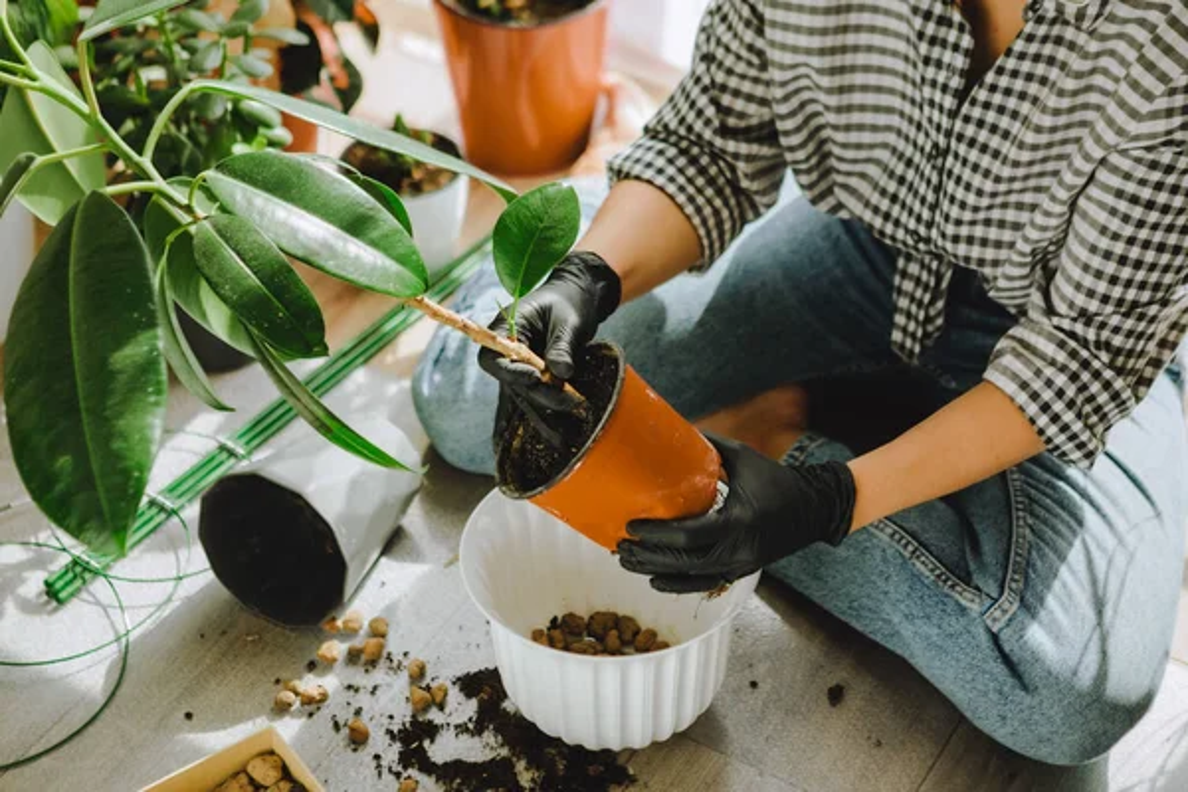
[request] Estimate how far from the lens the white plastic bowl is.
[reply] About 1.57 metres.
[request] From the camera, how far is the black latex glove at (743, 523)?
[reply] About 1.38 metres.
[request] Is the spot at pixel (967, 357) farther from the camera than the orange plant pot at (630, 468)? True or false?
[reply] True.
